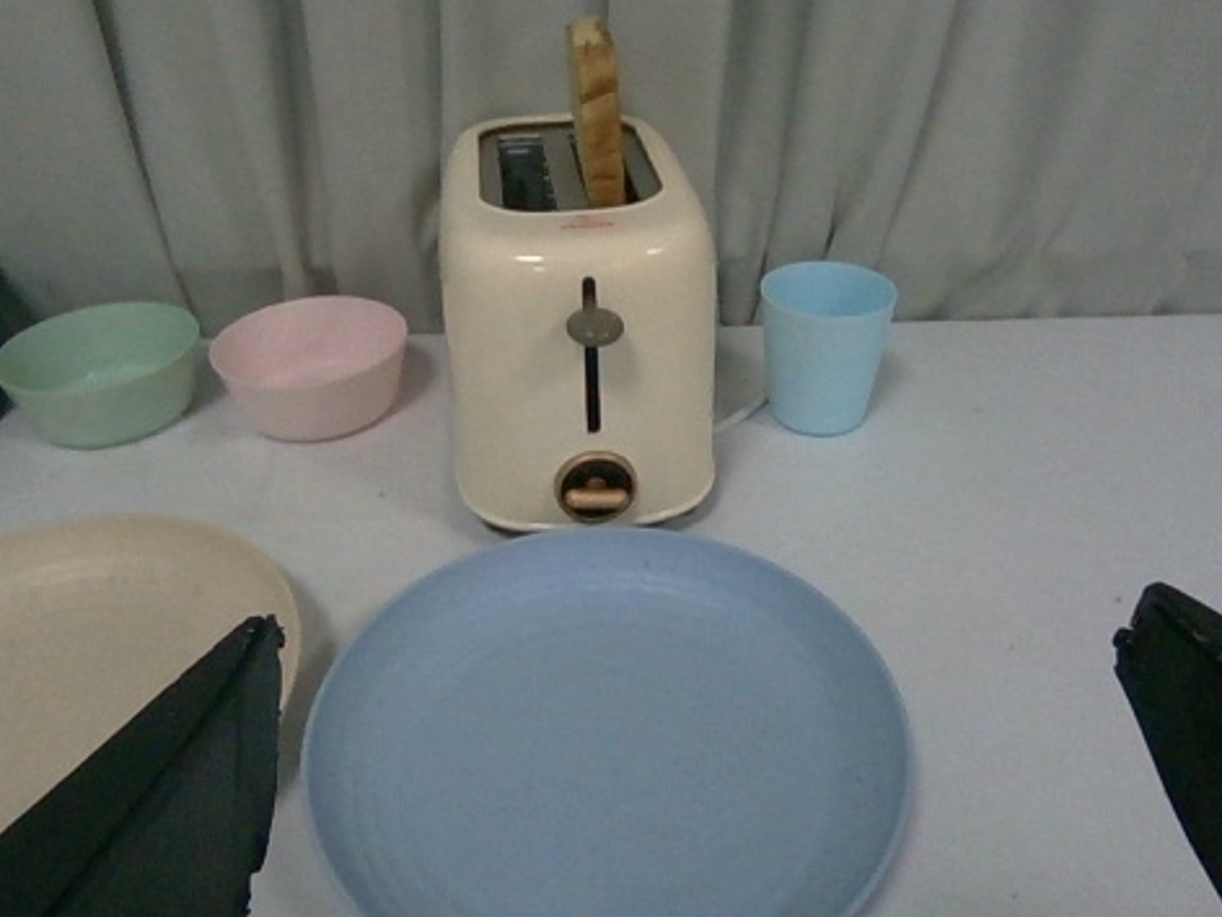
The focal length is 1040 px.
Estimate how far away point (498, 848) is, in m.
0.368
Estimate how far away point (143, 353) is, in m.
0.671
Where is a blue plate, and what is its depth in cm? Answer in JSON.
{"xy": [601, 755], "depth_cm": 40.1}
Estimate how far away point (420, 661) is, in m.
0.438
